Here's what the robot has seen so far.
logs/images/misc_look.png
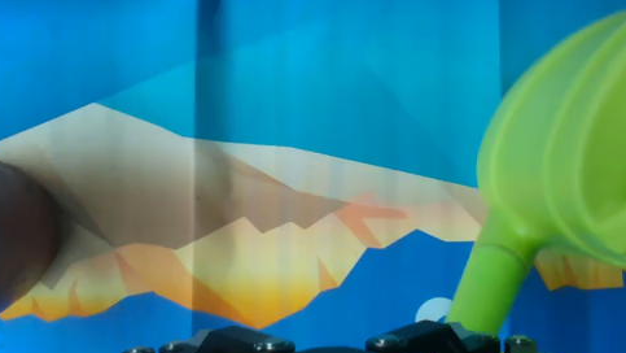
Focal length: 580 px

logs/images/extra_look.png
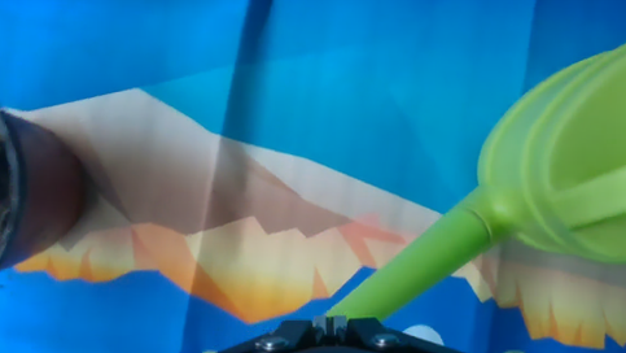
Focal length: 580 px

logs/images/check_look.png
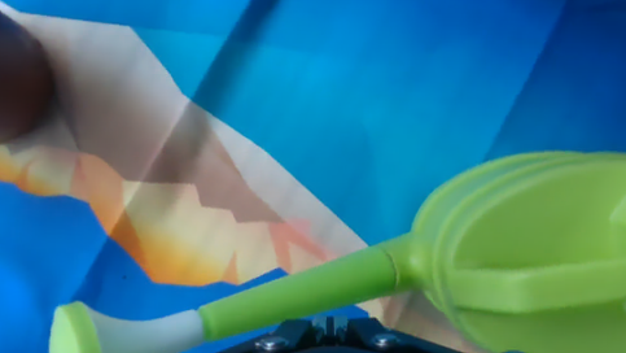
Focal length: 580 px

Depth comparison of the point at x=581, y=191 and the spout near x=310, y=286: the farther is the spout near x=310, y=286.
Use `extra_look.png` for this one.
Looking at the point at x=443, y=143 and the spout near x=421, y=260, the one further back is the point at x=443, y=143.
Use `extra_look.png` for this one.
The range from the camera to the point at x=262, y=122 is 45.7 cm.
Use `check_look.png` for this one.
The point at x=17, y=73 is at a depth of 41.2 cm.
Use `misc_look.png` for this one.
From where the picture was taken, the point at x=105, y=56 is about 43.0 cm away.
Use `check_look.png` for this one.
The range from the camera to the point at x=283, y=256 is 46.4 cm.
